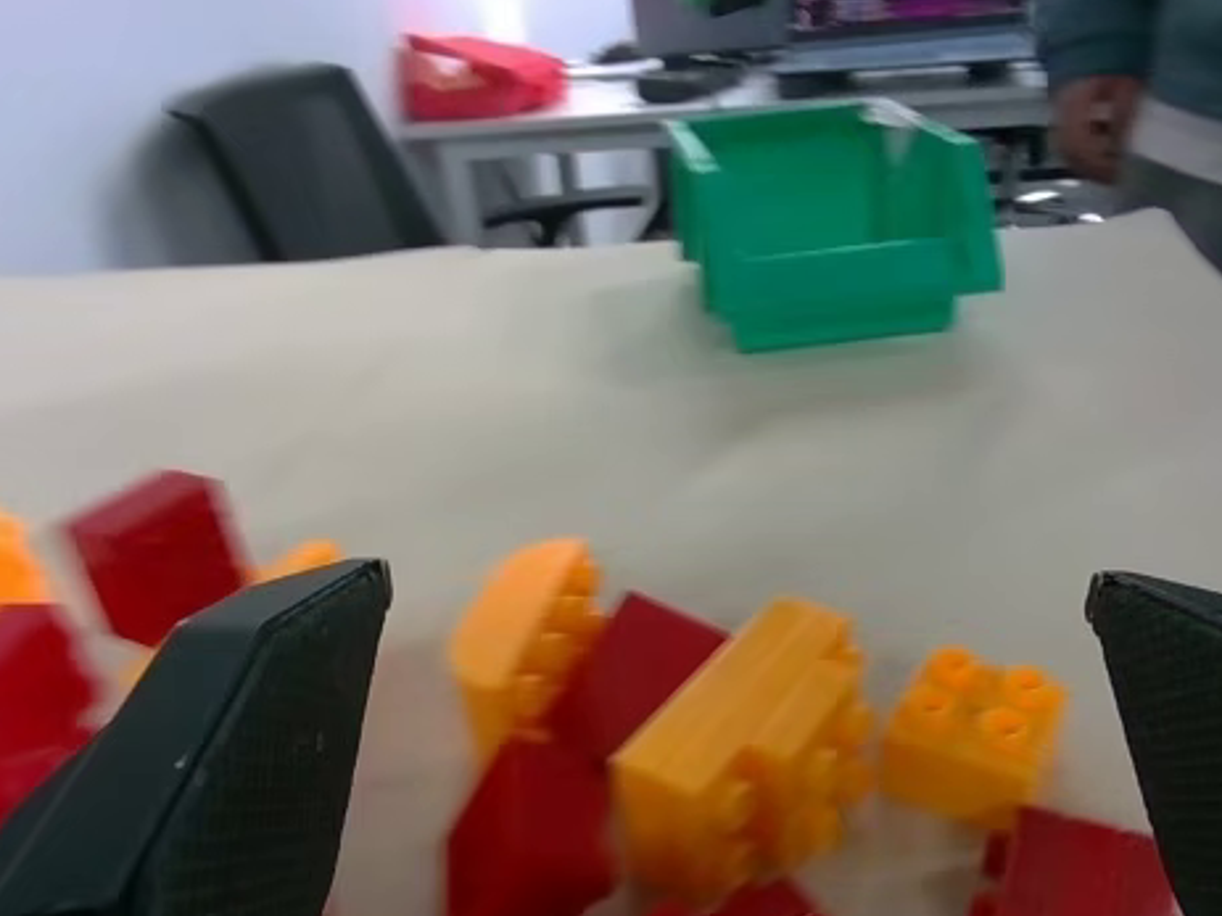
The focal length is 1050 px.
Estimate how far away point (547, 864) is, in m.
0.191
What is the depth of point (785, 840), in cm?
21.4
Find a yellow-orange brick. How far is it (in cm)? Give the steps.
Location: (969, 737)
Endpoints: (896, 714), (1052, 761)
Apparent size = √((1052 - 896)² + (761 - 714)²) = 163 px
Actual size ≈ 3.4 cm
Distance = focal length · actual size / apparent size = 1050 · 3.4 / 163 = 21.9 cm
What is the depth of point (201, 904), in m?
0.063
